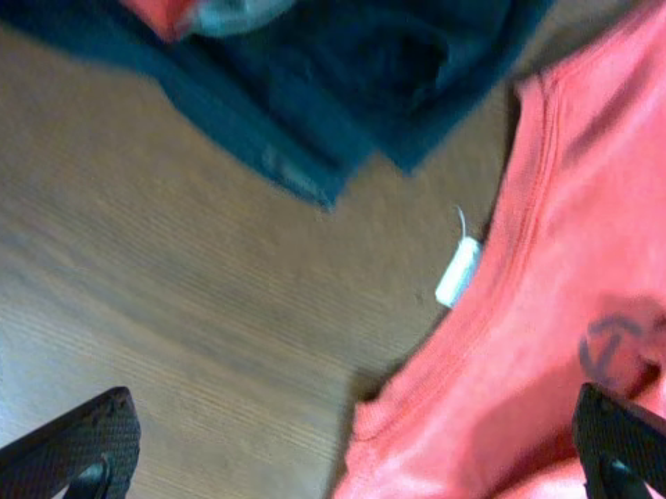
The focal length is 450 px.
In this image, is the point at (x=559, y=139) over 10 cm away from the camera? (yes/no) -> Yes
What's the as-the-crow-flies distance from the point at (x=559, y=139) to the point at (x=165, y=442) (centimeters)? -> Roughly 23.4 cm
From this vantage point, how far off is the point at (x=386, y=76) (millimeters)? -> Roughly 170 mm
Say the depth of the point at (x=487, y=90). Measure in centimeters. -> Roughly 17.1 cm
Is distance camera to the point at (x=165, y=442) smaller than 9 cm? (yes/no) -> No
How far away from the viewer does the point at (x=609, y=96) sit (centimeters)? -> Roughly 21.1 cm
